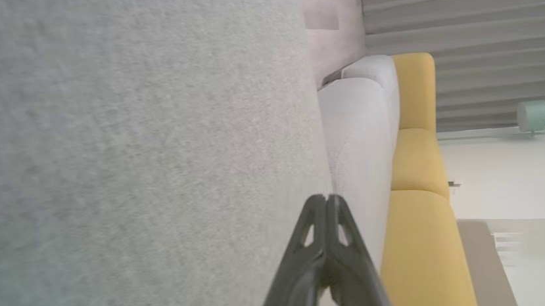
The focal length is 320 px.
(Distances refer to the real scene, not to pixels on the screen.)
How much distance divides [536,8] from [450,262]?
9.989ft

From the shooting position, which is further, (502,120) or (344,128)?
(502,120)

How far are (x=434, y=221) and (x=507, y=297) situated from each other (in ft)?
1.455

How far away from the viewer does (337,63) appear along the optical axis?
2111mm

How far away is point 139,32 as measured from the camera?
0.459ft

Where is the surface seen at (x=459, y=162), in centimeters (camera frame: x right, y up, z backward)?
(160.3, -7.3, -255.3)

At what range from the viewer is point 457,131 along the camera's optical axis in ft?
10.911

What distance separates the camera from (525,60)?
2.890 m

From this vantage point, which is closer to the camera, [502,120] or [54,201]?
[54,201]

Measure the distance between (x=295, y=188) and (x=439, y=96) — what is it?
3.607 metres

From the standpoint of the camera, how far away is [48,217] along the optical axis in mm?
105

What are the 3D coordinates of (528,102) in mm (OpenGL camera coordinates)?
(2368, 493, -2678)

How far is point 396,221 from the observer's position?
1.373 metres

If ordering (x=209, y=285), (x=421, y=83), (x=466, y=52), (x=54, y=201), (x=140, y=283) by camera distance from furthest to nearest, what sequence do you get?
(x=466, y=52) > (x=421, y=83) > (x=209, y=285) > (x=140, y=283) > (x=54, y=201)

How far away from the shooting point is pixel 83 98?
0.386 ft

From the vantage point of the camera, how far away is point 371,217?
2.567 ft

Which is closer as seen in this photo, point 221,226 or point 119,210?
point 119,210

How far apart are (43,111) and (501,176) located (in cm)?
273.7

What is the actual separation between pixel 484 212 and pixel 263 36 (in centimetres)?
207.5

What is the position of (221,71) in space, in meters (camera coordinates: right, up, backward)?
(-0.027, 0.044, -0.186)

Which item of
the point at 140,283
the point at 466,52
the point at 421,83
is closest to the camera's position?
the point at 140,283

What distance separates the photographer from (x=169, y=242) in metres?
0.144

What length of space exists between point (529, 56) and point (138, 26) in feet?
12.674
